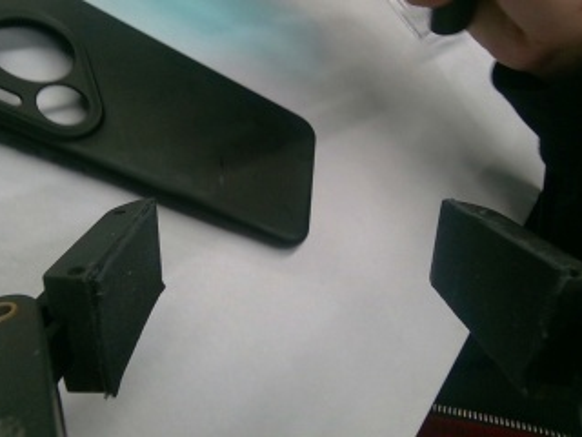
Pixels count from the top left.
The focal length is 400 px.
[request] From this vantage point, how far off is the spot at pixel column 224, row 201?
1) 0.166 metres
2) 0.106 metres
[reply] 1)
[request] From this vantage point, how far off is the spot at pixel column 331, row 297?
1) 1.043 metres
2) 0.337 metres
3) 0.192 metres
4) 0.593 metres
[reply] 3)
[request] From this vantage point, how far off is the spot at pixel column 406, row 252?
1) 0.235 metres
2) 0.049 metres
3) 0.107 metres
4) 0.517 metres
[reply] 1)
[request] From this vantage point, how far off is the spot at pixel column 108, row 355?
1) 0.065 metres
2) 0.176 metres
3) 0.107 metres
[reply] 1)
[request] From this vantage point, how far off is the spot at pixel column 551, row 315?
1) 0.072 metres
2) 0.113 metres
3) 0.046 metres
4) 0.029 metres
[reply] 1)
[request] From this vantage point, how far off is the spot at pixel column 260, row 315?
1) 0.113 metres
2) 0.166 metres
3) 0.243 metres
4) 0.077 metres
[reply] 2)
